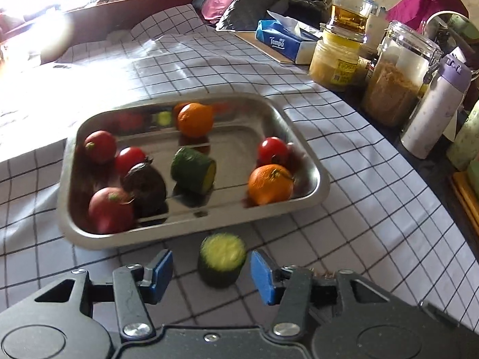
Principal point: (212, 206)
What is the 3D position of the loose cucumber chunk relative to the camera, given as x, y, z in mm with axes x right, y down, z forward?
[6, 44, 169]
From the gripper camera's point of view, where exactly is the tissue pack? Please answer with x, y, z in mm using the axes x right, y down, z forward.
[149, -335, 463]
